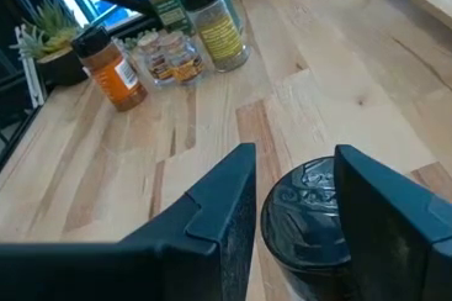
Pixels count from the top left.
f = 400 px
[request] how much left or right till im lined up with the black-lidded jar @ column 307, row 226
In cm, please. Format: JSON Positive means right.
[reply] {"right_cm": 0.3}
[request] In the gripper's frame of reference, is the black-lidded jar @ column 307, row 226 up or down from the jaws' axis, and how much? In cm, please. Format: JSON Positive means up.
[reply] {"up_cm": -2.2}
